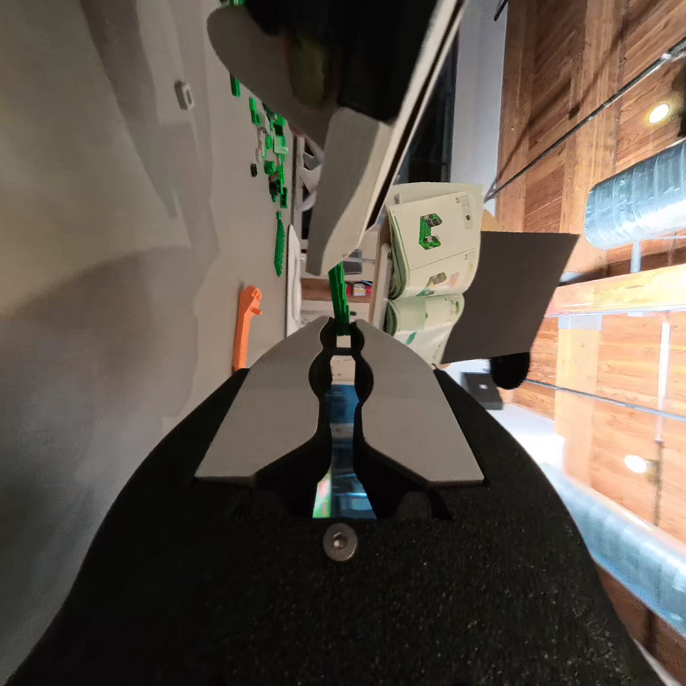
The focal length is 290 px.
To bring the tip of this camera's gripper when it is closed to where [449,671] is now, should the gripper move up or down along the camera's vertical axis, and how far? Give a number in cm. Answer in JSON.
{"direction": "down", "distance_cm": 5.2}

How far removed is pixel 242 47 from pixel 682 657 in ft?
13.092

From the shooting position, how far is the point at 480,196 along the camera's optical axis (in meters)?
0.502

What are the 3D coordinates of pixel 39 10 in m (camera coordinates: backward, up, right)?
(-0.064, 0.074, -0.067)

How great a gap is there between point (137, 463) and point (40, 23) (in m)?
0.122

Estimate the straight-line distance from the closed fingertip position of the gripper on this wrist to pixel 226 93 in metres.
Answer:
0.163

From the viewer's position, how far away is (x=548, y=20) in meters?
3.604

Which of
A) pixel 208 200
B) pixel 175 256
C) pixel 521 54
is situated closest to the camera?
pixel 175 256

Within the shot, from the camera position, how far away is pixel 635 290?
196.4 cm

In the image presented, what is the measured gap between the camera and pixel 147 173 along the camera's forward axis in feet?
0.339

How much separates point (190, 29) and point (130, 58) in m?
0.062

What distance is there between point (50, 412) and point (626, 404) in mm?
2992

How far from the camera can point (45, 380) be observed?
6.9 cm

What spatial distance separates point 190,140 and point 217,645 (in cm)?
17.3

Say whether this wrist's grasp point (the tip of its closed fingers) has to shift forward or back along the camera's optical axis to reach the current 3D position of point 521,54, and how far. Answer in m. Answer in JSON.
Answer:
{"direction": "forward", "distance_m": 3.718}

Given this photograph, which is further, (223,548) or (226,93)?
(226,93)

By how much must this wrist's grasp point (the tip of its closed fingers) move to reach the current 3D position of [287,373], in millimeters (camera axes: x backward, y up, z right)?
(51, -19, -18)

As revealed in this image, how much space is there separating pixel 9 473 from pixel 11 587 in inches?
1.00

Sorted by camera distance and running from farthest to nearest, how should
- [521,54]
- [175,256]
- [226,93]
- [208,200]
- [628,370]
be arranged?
[521,54] > [628,370] > [226,93] > [208,200] > [175,256]

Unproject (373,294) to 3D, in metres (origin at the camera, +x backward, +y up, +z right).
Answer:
(-0.520, 0.088, 0.055)

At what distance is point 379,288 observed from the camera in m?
0.502

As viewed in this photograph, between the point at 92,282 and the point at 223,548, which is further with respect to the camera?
the point at 92,282

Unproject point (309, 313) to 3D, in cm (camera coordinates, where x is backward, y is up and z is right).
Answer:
(-401.7, 40.6, -47.1)

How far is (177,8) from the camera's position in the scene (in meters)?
0.118

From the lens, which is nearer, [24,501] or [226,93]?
[24,501]

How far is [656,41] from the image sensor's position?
7.921ft

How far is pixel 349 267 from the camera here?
3.018 m
